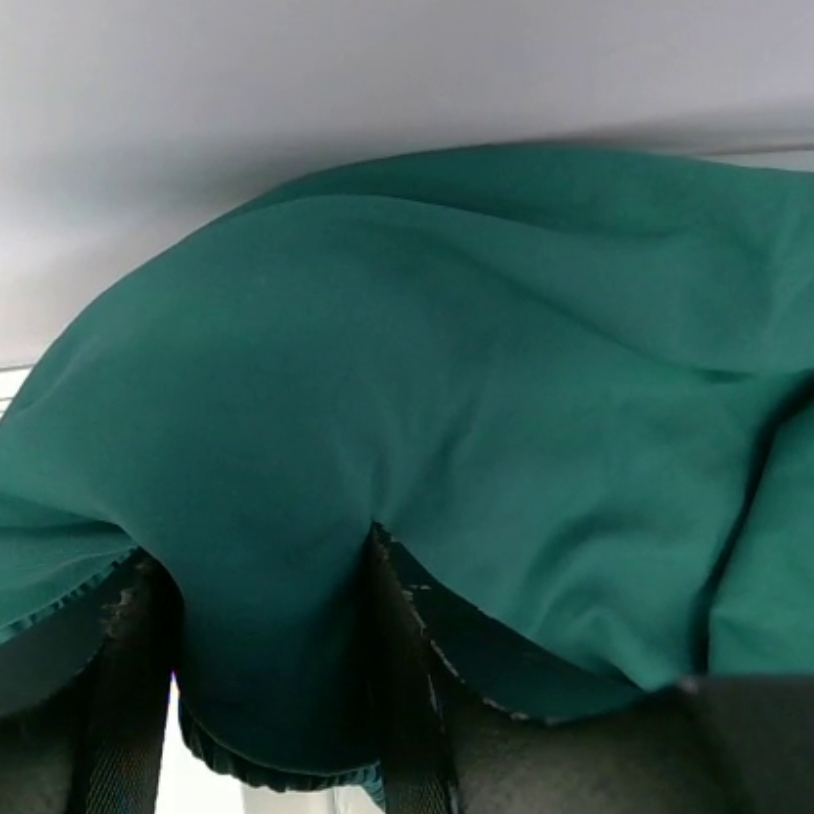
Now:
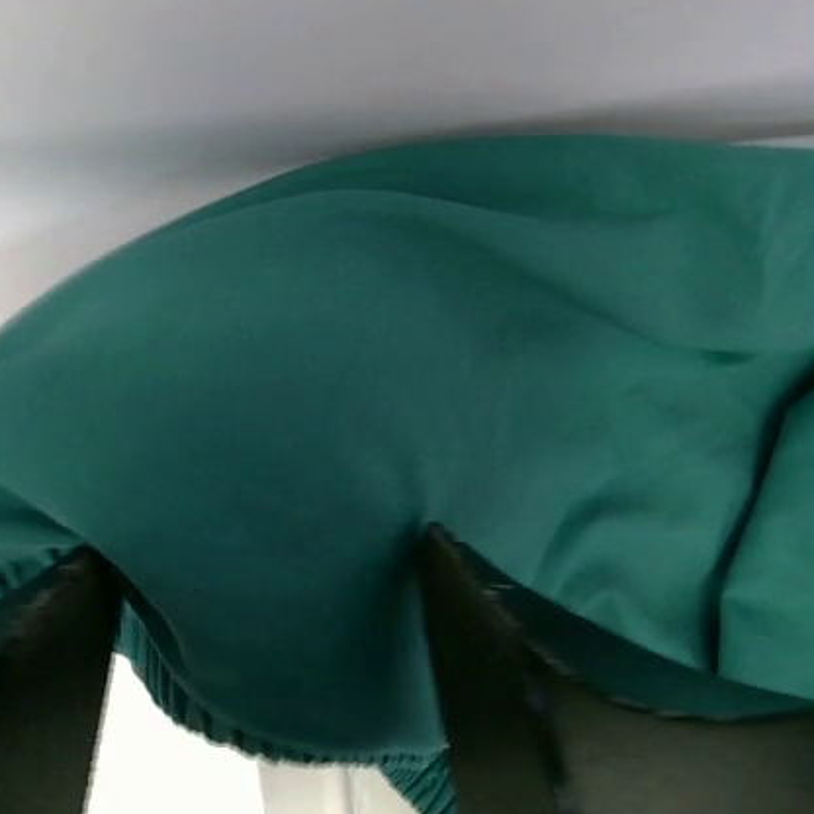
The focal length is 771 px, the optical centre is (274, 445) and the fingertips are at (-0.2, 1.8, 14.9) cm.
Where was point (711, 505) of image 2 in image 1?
[704, 523]
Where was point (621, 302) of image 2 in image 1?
[620, 318]
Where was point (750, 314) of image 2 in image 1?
[753, 334]
